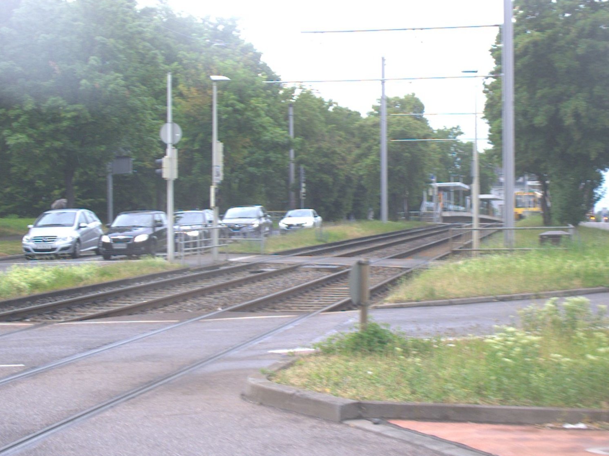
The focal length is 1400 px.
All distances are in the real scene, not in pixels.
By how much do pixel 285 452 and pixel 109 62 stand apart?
1791 inches

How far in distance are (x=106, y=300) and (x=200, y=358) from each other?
1076 centimetres

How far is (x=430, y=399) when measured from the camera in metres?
9.89

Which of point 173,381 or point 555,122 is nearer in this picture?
point 173,381

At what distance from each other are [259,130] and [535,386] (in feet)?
219

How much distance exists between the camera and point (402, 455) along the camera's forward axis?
8.59 meters

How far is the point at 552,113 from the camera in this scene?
52.1 m

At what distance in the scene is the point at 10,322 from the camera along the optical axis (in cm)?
2090

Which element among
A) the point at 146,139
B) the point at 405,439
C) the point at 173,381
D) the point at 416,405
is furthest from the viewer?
the point at 146,139

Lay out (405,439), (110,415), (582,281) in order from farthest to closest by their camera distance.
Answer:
(582,281) > (110,415) > (405,439)

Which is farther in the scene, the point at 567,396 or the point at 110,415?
the point at 110,415

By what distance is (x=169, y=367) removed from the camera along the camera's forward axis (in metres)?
14.0

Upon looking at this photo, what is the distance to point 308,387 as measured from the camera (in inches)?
429

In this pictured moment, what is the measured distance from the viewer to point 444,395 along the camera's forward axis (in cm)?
1005

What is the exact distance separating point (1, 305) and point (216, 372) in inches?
394

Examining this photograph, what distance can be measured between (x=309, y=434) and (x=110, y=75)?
45098mm

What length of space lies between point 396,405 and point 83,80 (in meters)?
47.0

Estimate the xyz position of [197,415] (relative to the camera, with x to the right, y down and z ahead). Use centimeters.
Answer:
(-80, 140, 1052)

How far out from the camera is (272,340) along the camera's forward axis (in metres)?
17.1

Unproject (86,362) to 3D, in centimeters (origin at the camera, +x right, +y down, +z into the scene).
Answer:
(-227, 140, 1454)

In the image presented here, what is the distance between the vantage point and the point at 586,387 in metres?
9.75

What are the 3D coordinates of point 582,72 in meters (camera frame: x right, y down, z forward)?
(10.10, -5.65, 51.35)
